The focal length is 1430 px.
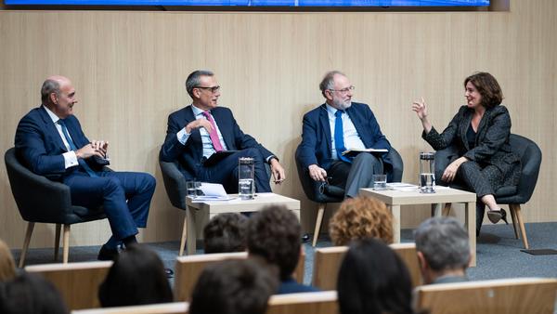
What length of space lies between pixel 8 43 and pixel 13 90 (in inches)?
14.3

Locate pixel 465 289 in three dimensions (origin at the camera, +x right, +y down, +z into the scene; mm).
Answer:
(503, 356, 3838)

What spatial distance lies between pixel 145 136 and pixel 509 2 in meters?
3.48

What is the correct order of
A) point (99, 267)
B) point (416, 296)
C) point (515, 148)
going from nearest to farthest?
point (416, 296), point (99, 267), point (515, 148)

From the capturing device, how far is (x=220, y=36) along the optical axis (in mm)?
11579

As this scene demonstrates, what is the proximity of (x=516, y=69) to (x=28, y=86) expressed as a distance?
14.1 ft

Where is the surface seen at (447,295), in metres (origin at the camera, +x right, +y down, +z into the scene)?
(0.45, 0.37, 3.80)

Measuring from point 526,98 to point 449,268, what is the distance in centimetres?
839

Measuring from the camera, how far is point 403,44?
478 inches

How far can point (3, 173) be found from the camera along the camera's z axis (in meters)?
11.0

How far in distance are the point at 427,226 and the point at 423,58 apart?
7790mm

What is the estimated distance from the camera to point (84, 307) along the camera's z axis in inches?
187

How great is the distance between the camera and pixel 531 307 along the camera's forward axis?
13.3 ft

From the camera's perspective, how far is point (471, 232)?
9.44 meters

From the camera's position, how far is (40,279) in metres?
3.06

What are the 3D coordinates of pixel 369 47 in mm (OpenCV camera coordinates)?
(774, -923, 12074)

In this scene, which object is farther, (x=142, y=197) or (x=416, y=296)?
(x=142, y=197)

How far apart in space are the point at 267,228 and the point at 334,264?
92 centimetres

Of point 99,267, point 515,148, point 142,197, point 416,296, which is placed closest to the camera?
point 416,296

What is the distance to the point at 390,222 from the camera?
5.28 m

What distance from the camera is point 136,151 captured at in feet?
37.2

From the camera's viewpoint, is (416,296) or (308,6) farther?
(308,6)

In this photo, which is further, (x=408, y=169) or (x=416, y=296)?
(x=408, y=169)
